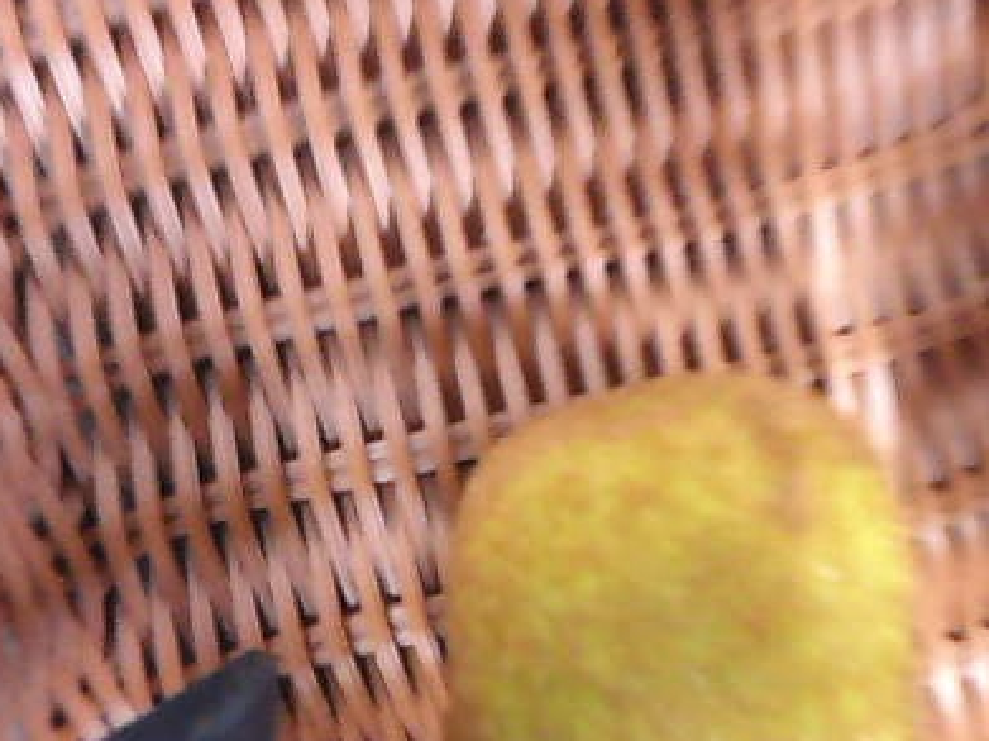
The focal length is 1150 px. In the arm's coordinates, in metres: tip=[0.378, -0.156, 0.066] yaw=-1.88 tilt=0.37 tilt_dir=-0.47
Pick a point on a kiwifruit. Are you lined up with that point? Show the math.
Kiwifruit: pixel (681, 679)
Spot straight below the gripper: (659, 677)
Gap right in the image ≈ 0.001 m
Gap up in the image ≈ 0.004 m
Image right, in the arm's axes = (cos(yaw), sin(yaw)) = (cos(-1.88), sin(-1.88)) = (-0.304, -0.953)
Image up, in the arm's axes = (-sin(yaw), cos(yaw)) = (0.953, -0.304)
Move = gap right * image right + gap up * image up = 0.001 * (-0.304, -0.953) + 0.004 * (0.953, -0.304) = (0.004, -0.002) m
Goal = tip + move = (0.378, -0.156) + (0.004, -0.002) = (0.382, -0.158) m
Distance to move = sqrt(0.004^2 + (-0.002)^2) = 0.004 m
Lined up (within 0.02 m)? 0.004 < 0.02, so yes
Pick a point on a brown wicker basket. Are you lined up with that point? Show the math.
Brown wicker basket: pixel (201, 173)
Spot straight below the gripper: (659, 677)
Gap right in the image ≈ -0.057 m
Gap up in the image ≈ 0.060 m
Image right, in the arm's axes = (cos(yaw), sin(yaw)) = (cos(-1.88), sin(-1.88)) = (-0.304, -0.953)
Image up, in the arm's axes = (-sin(yaw), cos(yaw)) = (0.953, -0.304)
Move = gap right * image right + gap up * image up = -0.057 * (-0.304, -0.953) + 0.060 * (0.953, -0.304) = (0.075, 0.036) m
Goal = tip + move = (0.378, -0.156) + (0.075, 0.036) = (0.453, -0.120) m
Distance to move = sqrt(0.075^2 + 0.036^2) = 0.083 m
Lined up (within 0.02 m)? 0.083 >= 0.02, so no
